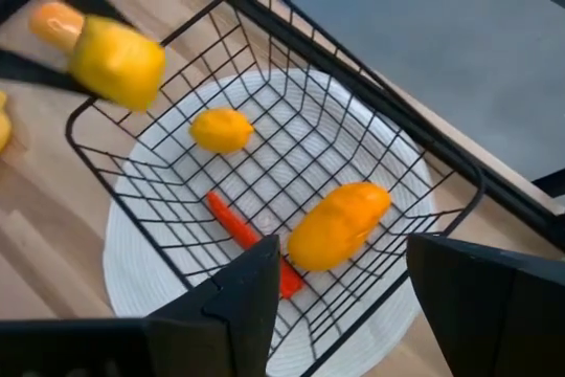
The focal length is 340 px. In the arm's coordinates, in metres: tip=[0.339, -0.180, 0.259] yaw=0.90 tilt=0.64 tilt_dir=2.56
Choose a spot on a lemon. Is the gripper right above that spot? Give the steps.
Lemon: pixel (222, 130)
Where the gripper would land: (340, 275)
Offset right in the picture ≈ -0.123 m
Offset up in the picture ≈ 0.147 m
Picture right, in the arm's axes = (cos(yaw), sin(yaw)) = (cos(0.90), sin(0.90)) = (0.622, 0.783)
Picture up, in the arm's axes = (-sin(yaw), cos(yaw)) = (-0.783, 0.622)
Move = offset right × picture right + offset up × picture up = -0.123 × (0.622, 0.783) + 0.147 × (-0.783, 0.622) = (-0.192, -0.005) m
Goal = tip + move = (0.339, -0.180) + (-0.192, -0.005) = (0.147, -0.185) m
Distance to move = √((-0.192)² + (-0.005)²) = 0.192 m
Lined up (within 0.02 m)? 0.192 ≥ 0.02, so no
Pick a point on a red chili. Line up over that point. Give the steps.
Red chili: pixel (243, 233)
Where the gripper would land: (340, 275)
Offset right in the picture ≈ -0.102 m
Offset up in the picture ≈ 0.042 m
Picture right, in the arm's axes = (cos(yaw), sin(yaw)) = (cos(0.90), sin(0.90)) = (0.622, 0.783)
Picture up, in the arm's axes = (-sin(yaw), cos(yaw)) = (-0.783, 0.622)
Move = offset right × picture right + offset up × picture up = -0.102 × (0.622, 0.783) + 0.042 × (-0.783, 0.622) = (-0.096, -0.054) m
Goal = tip + move = (0.339, -0.180) + (-0.096, -0.054) = (0.243, -0.234) m
Distance to move = √((-0.096)² + (-0.054)²) = 0.110 m
Lined up already (within 0.02 m)? 0.110 ≥ 0.02, so no
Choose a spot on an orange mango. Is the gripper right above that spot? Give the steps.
Orange mango: pixel (338, 226)
Where the gripper would land: (340, 275)
Offset right in the picture ≈ -0.001 m
Offset up in the picture ≈ 0.043 m
Picture right, in the arm's axes = (cos(yaw), sin(yaw)) = (cos(0.90), sin(0.90)) = (0.622, 0.783)
Picture up, in the arm's axes = (-sin(yaw), cos(yaw)) = (-0.783, 0.622)
Move = offset right × picture right + offset up × picture up = -0.001 × (0.622, 0.783) + 0.043 × (-0.783, 0.622) = (-0.034, 0.026) m
Goal = tip + move = (0.339, -0.180) + (-0.034, 0.026) = (0.305, -0.154) m
Distance to move = √((-0.034)² + 0.026²) = 0.043 m
Lined up (within 0.02 m)? 0.043 ≥ 0.02, so no
